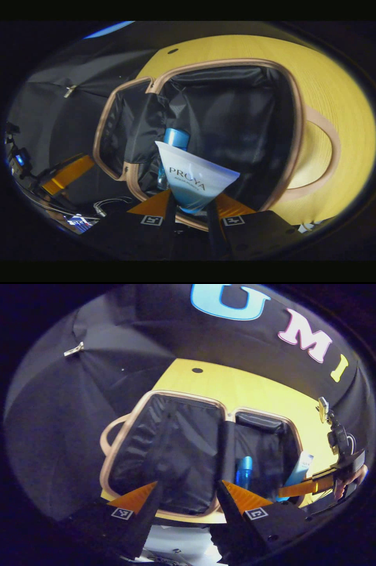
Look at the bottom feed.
How far does the suitcase at (128, 440) lie from the point of view of this shot, in metres? Answer: around 0.260 metres
Tell me how far it is between the yellow table at (253, 389) and the spot at (287, 452). In metres, please. Answer: around 0.378 metres
What's the range from the camera to the yellow table at (253, 389), in metres? Answer: around 0.522 metres
How long would a straight line from the suitcase at (128, 440) to the blue bottle at (244, 472) be, in metres? Answer: around 0.280 metres
hey which is further back, the spot at (273, 436) or the blue bottle at (244, 472) Answer: the spot at (273, 436)
